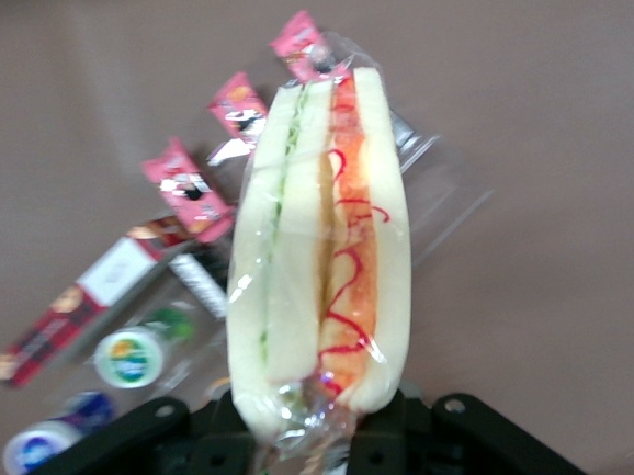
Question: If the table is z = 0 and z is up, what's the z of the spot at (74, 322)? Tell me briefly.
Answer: Measured up from the table, the spot at (74, 322) is at 10.8 cm.

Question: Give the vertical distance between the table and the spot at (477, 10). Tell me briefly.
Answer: Relative to the table, the height of the spot at (477, 10) is 0.0 cm.

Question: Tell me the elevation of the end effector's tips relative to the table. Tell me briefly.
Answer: The tool tip's height over the table is 39.2 cm.

